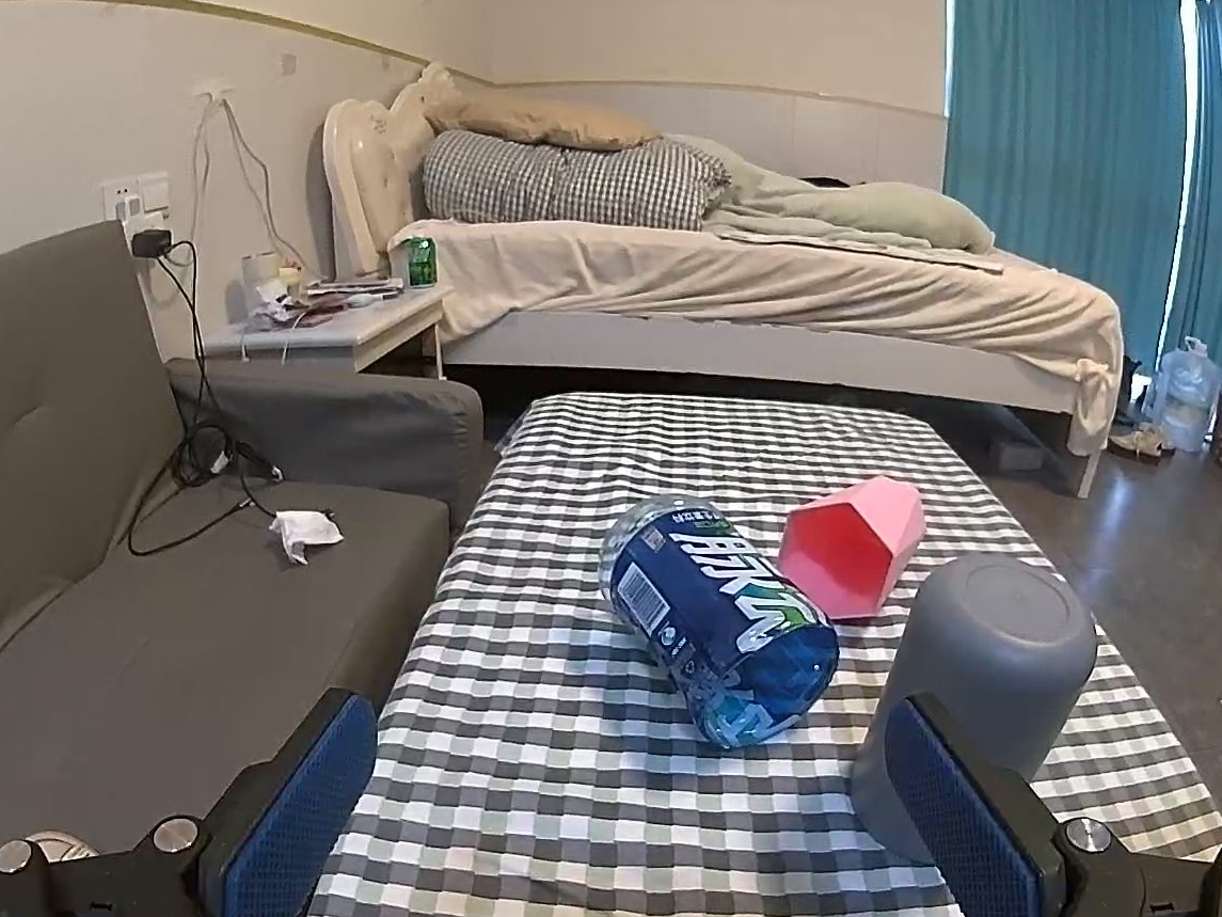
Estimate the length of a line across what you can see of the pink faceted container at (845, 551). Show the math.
Physical size ≈ 6.3 cm
Opposite edges: (797, 507), (902, 570)
Apparent size = √((902 − 797)² + (570 − 507)²) = 122 px
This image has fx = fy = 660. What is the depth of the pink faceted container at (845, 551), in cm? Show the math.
Depth = focal length × physical size / apparent size = 660 × 6.3 / 122 = 34.1 cm
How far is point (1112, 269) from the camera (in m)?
2.519
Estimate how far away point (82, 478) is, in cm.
66.1
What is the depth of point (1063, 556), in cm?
130.7
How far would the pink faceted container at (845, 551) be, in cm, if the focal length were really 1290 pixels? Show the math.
Depth = focal length × physical size / apparent size = 1290 × 6.3 / 122 = 66.6 cm
